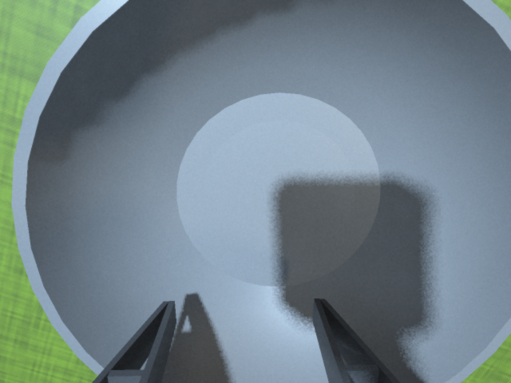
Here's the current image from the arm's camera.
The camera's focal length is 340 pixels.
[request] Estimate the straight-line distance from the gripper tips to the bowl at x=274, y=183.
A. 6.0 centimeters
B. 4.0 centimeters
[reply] B
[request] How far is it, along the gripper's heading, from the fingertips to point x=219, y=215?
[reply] 2.2 centimeters
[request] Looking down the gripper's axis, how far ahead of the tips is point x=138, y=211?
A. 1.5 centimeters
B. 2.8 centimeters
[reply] A
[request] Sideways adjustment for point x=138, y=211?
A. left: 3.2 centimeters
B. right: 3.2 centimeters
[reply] A
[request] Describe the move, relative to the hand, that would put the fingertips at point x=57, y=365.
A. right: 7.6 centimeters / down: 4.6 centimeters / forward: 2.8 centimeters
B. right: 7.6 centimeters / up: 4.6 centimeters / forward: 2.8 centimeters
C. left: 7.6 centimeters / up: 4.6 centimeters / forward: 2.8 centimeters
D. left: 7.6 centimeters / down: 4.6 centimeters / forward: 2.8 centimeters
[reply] D
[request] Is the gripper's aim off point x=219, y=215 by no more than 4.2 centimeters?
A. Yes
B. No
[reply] A
